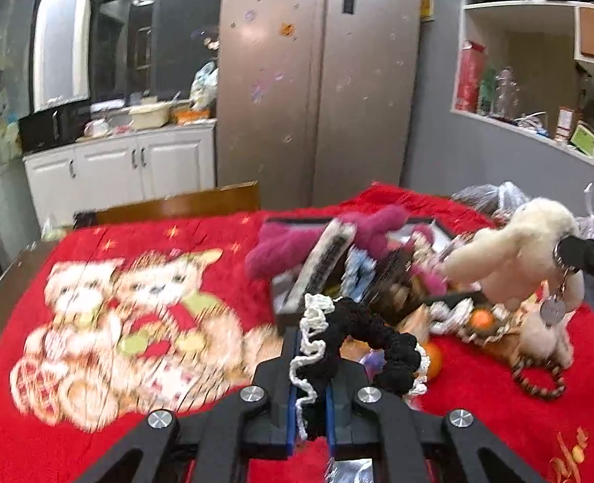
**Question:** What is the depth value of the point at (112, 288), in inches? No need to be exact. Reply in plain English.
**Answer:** Looking through the camera, the point at (112, 288) is about 14 inches away.

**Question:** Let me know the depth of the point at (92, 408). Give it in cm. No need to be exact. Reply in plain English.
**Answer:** The point at (92, 408) has a depth from the camera of 20 centimetres.

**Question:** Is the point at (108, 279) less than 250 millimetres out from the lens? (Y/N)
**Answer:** N

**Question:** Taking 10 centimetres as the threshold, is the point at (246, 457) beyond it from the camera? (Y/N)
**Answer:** N

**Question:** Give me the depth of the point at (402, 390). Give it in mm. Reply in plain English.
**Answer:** The point at (402, 390) appears at a camera distance of 95 millimetres.

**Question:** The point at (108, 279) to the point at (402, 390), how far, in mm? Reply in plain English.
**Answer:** Between the point at (108, 279) and the point at (402, 390), the distance is 416 millimetres.

